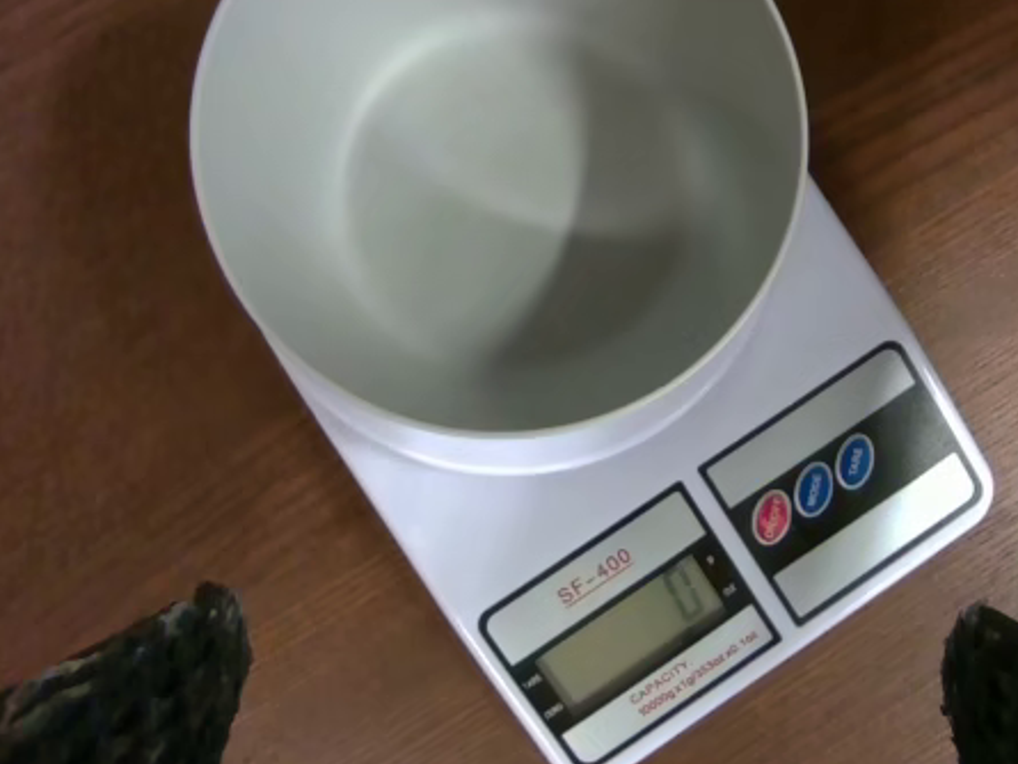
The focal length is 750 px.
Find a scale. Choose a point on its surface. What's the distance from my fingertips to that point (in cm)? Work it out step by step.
Where the fingertips would meet: pixel (602, 641), depth ≈ 9.5 cm
Scale: pixel (637, 575), depth ≈ 20.6 cm
Forward = object depth - fingertip depth = 20.6 - 9.5 = 11.1 cm
Right of the fingertips ≈ 0.8 cm
Down from the fingertips ≈ 2.1 cm
Straight-line distance = √(forward² + right² + down²) = √(11.1² + 0.8² + 2.1²) = 11.3 cm
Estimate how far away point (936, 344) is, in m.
0.23
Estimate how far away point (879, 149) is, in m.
0.24
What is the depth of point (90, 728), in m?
0.07
